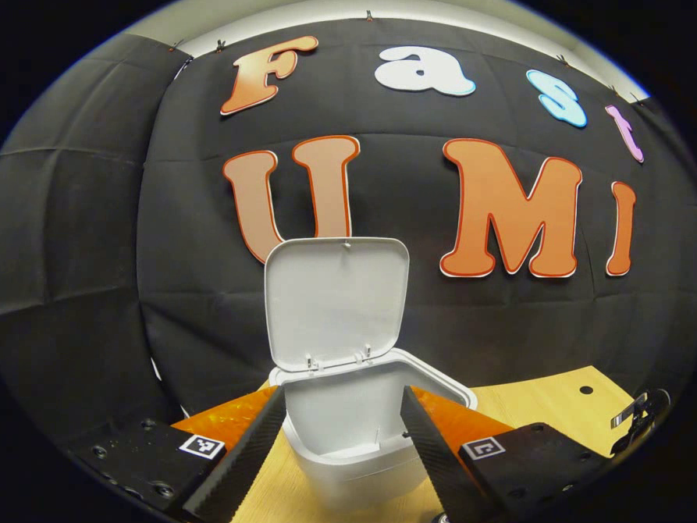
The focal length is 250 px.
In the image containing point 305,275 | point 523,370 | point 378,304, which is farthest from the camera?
point 523,370

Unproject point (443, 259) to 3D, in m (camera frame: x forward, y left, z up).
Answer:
(0.510, -0.204, 0.006)

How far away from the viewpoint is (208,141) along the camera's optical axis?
544 millimetres

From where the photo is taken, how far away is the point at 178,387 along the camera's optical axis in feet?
2.035

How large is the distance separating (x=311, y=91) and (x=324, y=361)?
672 mm

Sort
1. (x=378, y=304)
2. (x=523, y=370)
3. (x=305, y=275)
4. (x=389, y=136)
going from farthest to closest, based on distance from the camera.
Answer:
(x=523, y=370) → (x=389, y=136) → (x=378, y=304) → (x=305, y=275)

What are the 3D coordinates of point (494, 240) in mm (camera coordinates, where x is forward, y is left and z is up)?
(478, -317, 56)

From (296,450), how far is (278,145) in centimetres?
63.3

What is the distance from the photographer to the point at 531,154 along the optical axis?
421mm

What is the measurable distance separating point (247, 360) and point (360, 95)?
0.874 metres

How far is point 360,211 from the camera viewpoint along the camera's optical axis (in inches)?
20.20

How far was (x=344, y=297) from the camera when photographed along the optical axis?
36.5 cm

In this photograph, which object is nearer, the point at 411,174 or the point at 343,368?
the point at 343,368

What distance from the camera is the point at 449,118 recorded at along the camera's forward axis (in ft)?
1.461

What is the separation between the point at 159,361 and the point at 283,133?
2.835ft

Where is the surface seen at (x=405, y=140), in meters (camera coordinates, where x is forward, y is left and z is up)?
(0.468, -0.122, 0.295)

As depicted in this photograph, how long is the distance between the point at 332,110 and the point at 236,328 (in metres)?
0.691

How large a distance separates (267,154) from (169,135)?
1.260ft

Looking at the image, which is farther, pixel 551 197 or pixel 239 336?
pixel 239 336

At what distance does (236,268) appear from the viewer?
0.607 m

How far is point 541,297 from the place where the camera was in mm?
491

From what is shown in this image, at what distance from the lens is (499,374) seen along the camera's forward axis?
0.569 m

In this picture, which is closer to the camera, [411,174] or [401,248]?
[401,248]
